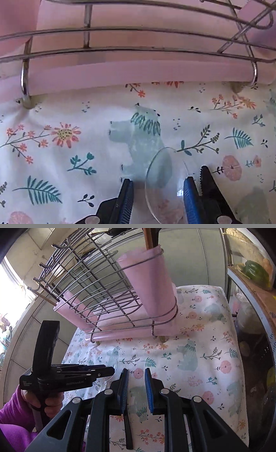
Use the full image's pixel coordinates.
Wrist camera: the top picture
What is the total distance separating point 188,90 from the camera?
0.532ft

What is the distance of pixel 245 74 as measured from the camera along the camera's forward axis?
0.484ft

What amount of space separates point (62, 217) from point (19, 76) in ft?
0.30

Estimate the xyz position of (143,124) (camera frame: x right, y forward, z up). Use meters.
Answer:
(0.004, 0.142, -0.009)

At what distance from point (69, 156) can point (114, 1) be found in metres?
0.10

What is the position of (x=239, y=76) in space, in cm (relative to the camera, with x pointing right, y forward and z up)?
(8.3, 14.8, 3.2)

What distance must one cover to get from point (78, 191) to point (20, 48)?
9.7 centimetres

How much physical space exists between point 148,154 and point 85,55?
3.07 inches

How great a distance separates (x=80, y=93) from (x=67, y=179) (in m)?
0.06

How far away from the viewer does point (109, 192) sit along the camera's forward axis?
0.12 m

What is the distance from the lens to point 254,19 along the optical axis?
97 millimetres

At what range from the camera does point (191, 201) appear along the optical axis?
3.60 inches

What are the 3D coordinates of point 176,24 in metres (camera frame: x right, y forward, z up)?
(0.034, 0.168, 0.081)

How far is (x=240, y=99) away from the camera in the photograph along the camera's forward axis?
0.18 m

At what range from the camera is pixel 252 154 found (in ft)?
0.51

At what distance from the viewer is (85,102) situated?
5.47 inches

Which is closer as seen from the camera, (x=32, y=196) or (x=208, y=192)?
(x=32, y=196)

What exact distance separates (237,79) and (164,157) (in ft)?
0.30

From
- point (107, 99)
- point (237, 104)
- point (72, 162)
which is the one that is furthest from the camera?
point (237, 104)

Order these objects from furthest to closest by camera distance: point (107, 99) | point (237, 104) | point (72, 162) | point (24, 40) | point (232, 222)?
point (237, 104), point (107, 99), point (72, 162), point (24, 40), point (232, 222)

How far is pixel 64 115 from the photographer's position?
0.13m

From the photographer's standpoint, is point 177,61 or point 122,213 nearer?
point 122,213

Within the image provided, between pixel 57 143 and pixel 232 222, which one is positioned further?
pixel 57 143
